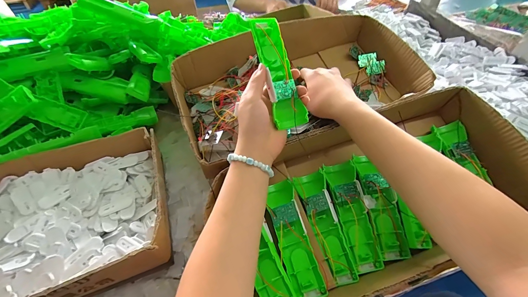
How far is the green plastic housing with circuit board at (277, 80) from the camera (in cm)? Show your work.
Opposite edges: (257, 18), (294, 127)
Physical size ≈ 16.4 cm
Size in the image = sqrt((294 - 257)^2 + (127 - 18)^2) = 115 px
Focal length ≈ 250 px
Depth = focal length * physical size / size in the image = 250 * 16.4 / 115 = 35.7 cm
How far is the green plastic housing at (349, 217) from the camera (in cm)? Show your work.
Opposite edges: (337, 164), (372, 271)
Physical size ≈ 16.8 cm
Size in the image = sqrt((372 - 337)^2 + (271 - 164)^2) = 113 px
Depth = focal length * physical size / size in the image = 250 * 16.8 / 113 = 37.2 cm
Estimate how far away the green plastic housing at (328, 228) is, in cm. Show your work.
Opposite edges: (307, 174), (351, 283)
Physical size ≈ 17.1 cm
Size in the image = sqrt((351 - 307)^2 + (283 - 174)^2) = 118 px
Depth = focal length * physical size / size in the image = 250 * 17.1 / 118 = 36.2 cm
